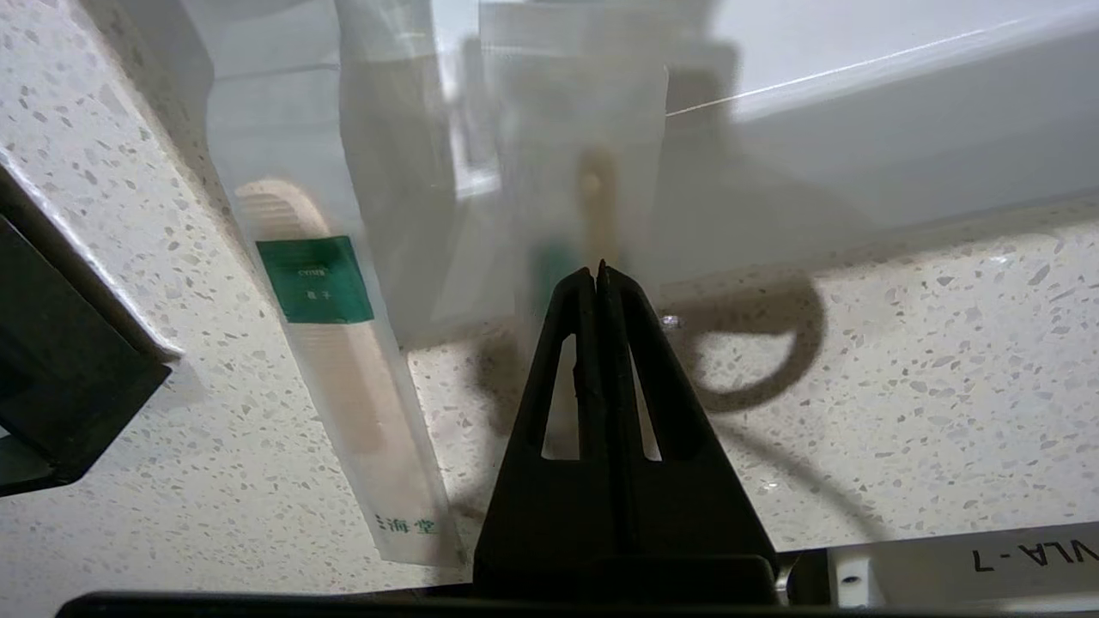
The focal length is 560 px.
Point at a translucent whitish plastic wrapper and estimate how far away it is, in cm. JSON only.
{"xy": [272, 39], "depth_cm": 14.8}
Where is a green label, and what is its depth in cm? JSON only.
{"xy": [311, 264], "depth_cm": 16.0}
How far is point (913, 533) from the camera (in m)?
0.212
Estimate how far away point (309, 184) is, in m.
0.148
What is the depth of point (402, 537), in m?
0.228
